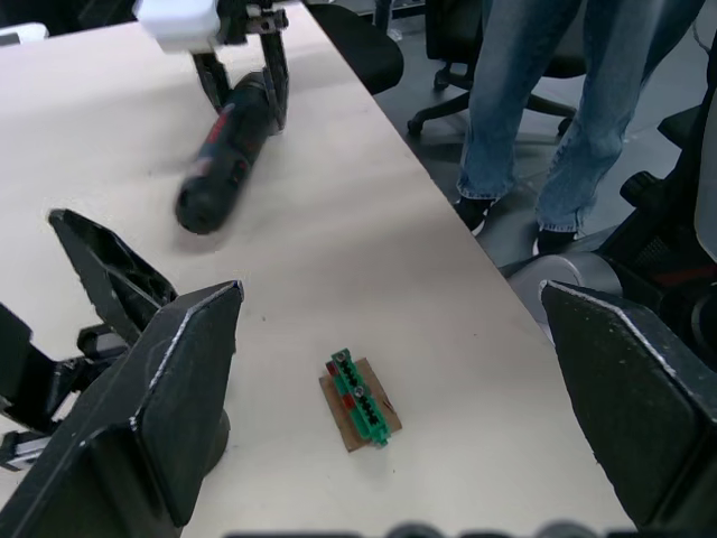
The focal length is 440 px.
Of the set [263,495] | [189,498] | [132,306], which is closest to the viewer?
[189,498]

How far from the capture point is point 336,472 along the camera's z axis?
201 millimetres

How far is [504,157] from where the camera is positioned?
0.99 meters

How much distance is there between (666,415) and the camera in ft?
0.20

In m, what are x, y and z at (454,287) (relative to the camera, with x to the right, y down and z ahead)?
(0.057, 0.013, 0.262)

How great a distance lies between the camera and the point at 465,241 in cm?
28.6

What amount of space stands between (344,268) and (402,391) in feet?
0.29

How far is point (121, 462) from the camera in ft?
0.19

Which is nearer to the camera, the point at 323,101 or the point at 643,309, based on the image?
the point at 643,309

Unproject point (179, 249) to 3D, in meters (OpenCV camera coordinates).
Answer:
(-0.118, -0.010, 0.294)

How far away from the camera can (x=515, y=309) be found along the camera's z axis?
0.818 ft

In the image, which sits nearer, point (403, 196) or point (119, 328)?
point (119, 328)

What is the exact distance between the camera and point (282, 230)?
0.990ft

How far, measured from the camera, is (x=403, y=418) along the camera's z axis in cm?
21.5

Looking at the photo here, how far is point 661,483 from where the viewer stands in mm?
63

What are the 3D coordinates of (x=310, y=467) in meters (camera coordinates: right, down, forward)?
(-0.021, 0.093, 0.203)

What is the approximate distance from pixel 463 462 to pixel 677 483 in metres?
0.15

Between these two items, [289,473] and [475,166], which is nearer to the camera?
[289,473]

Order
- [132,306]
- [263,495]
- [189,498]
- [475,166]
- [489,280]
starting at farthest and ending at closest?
[475,166]
[489,280]
[263,495]
[132,306]
[189,498]

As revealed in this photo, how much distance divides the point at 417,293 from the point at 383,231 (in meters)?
0.06

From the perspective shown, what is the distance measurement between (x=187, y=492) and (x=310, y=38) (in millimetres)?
504

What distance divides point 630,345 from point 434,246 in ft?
0.71

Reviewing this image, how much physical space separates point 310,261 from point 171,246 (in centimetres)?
9.6
